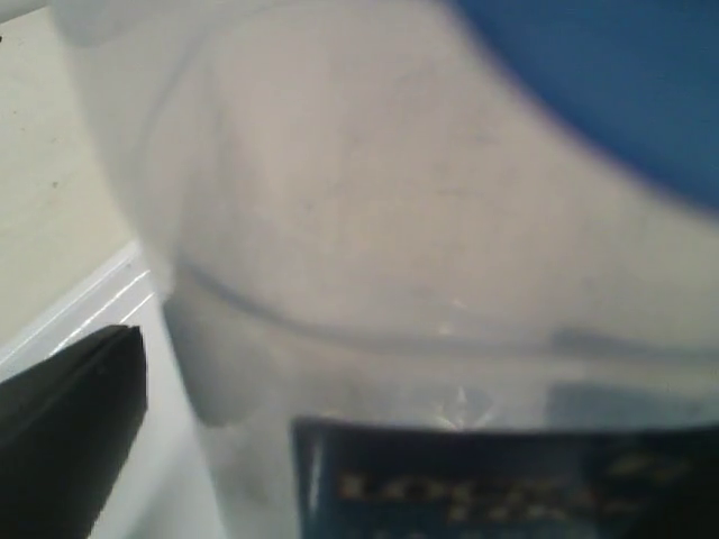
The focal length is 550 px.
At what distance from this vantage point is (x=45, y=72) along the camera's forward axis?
34.3 cm

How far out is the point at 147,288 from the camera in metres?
0.213

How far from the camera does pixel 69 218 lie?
24.5 cm

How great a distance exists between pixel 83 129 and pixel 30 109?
40mm

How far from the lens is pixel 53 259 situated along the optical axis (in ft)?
0.742

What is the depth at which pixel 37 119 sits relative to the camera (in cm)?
30.3

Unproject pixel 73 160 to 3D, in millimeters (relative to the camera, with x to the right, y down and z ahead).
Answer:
(-141, -42, 278)

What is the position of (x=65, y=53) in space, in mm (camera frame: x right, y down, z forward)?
(-184, -121, 354)

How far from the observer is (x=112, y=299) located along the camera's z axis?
20.7cm

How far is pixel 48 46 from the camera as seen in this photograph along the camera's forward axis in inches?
14.53

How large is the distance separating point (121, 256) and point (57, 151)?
3.84 inches

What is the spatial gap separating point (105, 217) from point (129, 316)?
0.065 meters

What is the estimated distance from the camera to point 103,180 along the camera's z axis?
0.874ft

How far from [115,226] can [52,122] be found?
0.102 meters

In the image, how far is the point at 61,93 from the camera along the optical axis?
32.5cm

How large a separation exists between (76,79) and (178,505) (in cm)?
26.5

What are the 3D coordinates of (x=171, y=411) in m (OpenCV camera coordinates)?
(-0.060, 0.054, 0.179)
